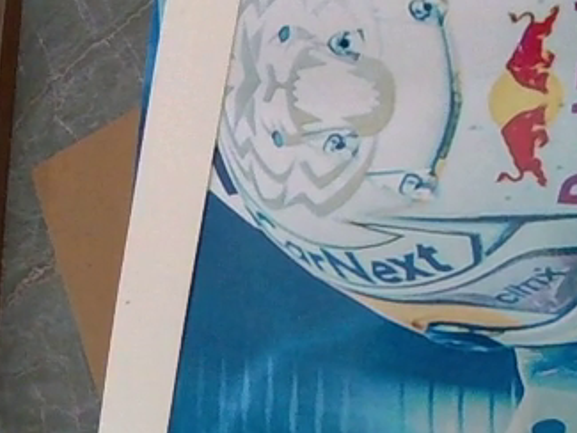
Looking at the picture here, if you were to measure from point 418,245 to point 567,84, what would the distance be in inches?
2.00

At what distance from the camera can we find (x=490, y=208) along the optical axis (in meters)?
0.17

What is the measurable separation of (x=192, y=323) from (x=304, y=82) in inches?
2.96

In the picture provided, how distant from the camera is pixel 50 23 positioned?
0.23m

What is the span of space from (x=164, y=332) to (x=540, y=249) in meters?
0.11

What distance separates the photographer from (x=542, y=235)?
0.16m

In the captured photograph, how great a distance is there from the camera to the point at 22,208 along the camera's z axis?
230 millimetres

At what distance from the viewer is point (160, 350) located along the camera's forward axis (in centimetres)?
20.4

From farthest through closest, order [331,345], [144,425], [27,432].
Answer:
[27,432]
[144,425]
[331,345]

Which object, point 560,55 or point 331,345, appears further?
point 331,345

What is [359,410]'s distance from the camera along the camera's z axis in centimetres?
17.8

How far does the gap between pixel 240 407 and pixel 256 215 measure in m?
0.05

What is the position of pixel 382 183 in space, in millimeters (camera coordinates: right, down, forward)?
(24, -8, 177)

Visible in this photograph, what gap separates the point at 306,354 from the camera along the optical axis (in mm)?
185

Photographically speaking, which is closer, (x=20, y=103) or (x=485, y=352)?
(x=485, y=352)

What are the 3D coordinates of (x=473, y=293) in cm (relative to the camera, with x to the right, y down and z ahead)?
(4.5, 1.9, 16.7)

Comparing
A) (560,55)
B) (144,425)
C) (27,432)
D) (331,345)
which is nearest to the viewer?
(560,55)

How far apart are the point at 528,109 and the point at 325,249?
0.06 metres

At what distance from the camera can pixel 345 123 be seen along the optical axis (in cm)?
18.2

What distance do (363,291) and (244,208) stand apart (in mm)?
41

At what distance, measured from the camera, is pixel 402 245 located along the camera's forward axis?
17.5cm

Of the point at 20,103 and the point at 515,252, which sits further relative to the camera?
the point at 20,103

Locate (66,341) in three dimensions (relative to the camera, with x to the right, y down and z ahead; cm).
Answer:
(-7.1, 4.0, 22.1)
